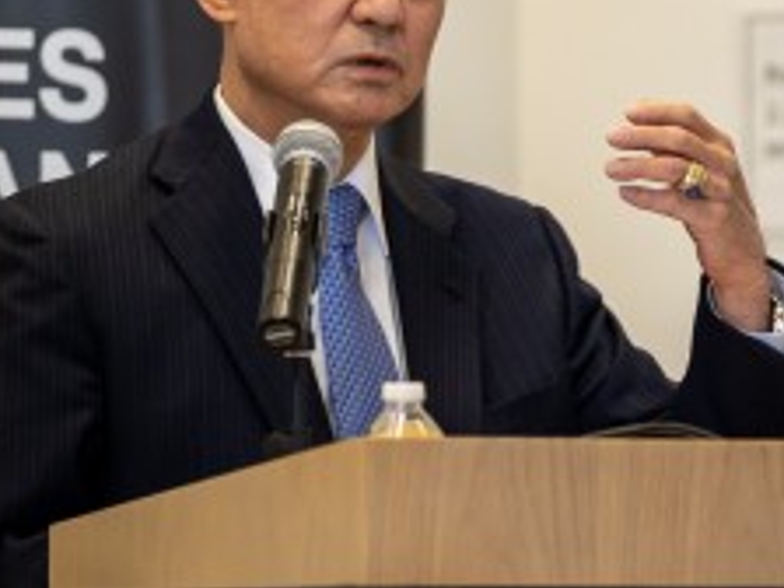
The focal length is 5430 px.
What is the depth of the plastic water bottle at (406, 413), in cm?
428.5
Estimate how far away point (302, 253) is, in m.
5.074
